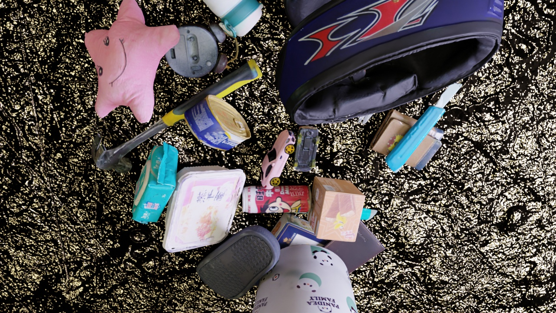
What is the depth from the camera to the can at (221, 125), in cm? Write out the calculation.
Opposite edges: (200, 101), (233, 147)
Real size parallel to the image plane ≈ 9.4 cm
Apparent size = √((233 - 200)² + (147 - 101)²) = 57 px
Focal length ≈ 400 px
Distance from the camera = focal length × real size / apparent size = 400 × 9.4 / 57 = 66.0 cm
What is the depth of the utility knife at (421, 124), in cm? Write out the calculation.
Opposite edges: (461, 84), (389, 167)
Real size parallel to the image plane ≈ 19.9 cm
Apparent size = √((461 - 389)² + (167 - 84)²) = 110 px
Distance from the camera = focal length × real size / apparent size = 400 × 19.9 / 110 = 72.4 cm
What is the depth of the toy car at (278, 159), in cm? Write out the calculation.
Opposite edges: (290, 130), (264, 187)
Real size parallel to the image plane ≈ 11.8 cm
Apparent size = √((290 - 264)² + (187 - 130)²) = 63 px
Distance from the camera = focal length × real size / apparent size = 400 × 11.8 / 63 = 74.9 cm
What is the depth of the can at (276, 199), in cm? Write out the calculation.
Opposite edges: (242, 199), (310, 199)
Real size parallel to the image plane ≈ 13.4 cm
Apparent size = 310 - 242 = 68 px
Distance from the camera = focal length × real size / apparent size = 400 × 13.4 / 68 = 78.8 cm
